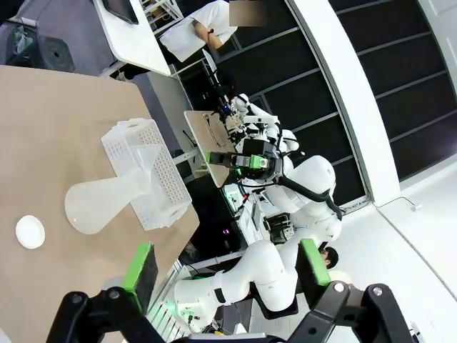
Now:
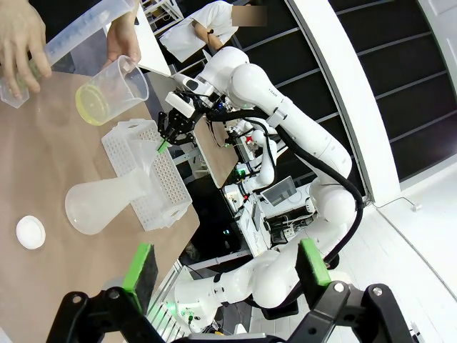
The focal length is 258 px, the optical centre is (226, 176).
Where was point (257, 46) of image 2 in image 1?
[257, 45]
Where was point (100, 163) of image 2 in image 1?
[99, 162]
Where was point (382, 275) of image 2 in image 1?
[381, 275]
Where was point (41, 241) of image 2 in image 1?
[41, 240]
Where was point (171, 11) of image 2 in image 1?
[171, 10]
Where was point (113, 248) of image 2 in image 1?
[113, 247]
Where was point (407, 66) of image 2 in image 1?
[407, 66]
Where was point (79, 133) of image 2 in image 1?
[79, 133]
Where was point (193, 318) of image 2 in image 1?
[193, 318]
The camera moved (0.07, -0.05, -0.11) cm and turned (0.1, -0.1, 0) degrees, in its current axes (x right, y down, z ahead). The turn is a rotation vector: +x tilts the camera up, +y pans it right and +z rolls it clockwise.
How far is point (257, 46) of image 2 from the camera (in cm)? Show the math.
In image 1: (257, 45)
Lens distortion: too large to triangulate
Depth by eye ≈ 405.5 cm
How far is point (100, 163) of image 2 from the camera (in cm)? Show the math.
In image 1: (99, 162)
Lens distortion: too large to triangulate
Depth by eye ≈ 56.6 cm
